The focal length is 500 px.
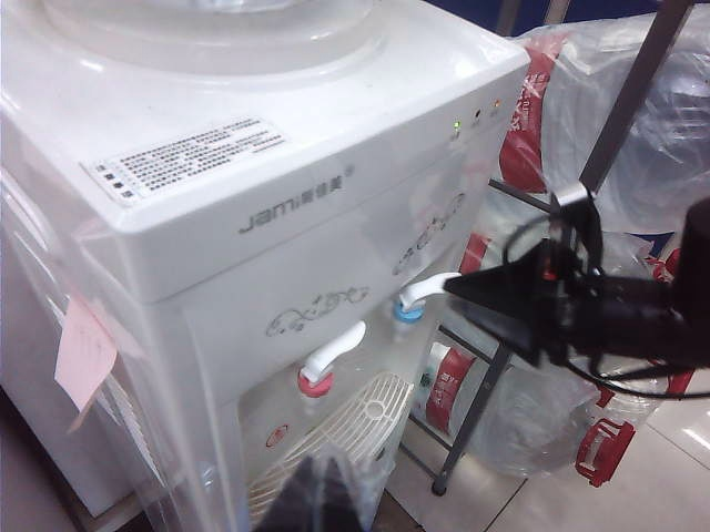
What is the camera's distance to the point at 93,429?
69.1 centimetres

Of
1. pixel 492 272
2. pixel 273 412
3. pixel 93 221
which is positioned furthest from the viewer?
pixel 273 412

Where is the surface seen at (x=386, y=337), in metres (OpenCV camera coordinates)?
(0.024, 0.076, 0.547)

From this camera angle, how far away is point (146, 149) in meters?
0.213

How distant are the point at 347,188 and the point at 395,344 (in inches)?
12.96

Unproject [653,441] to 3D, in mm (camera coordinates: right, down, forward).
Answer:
(704, 423, 1230)

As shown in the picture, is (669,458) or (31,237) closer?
(31,237)

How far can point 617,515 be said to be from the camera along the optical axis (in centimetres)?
108.9

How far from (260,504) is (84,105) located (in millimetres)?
391

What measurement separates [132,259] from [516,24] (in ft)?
2.938

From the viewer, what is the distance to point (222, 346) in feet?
0.854

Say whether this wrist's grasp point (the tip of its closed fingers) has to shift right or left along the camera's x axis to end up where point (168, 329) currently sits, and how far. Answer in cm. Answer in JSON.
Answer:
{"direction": "left", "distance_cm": 7.9}

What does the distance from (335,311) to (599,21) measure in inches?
20.53

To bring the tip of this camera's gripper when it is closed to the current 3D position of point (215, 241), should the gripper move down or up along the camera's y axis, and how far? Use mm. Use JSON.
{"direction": "up", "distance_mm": 49}

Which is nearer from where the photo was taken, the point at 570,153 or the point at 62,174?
the point at 62,174

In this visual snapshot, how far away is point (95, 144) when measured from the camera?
0.210 metres

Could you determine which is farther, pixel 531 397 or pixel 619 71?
pixel 531 397

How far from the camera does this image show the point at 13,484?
62.7 centimetres

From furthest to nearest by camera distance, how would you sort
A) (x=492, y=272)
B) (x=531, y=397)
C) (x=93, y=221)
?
(x=531, y=397) → (x=492, y=272) → (x=93, y=221)

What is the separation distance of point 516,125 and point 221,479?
490mm

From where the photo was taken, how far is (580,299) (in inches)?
13.61

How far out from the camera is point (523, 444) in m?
0.954

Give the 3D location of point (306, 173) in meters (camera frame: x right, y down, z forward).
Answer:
(-0.027, -0.044, 0.233)

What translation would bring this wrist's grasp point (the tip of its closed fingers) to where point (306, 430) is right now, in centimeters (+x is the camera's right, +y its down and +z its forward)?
(-5.0, 13.0, 42.7)

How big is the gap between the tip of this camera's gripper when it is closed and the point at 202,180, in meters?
0.144

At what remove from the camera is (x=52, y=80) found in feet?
0.793

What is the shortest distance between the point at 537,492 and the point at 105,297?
109.7 centimetres
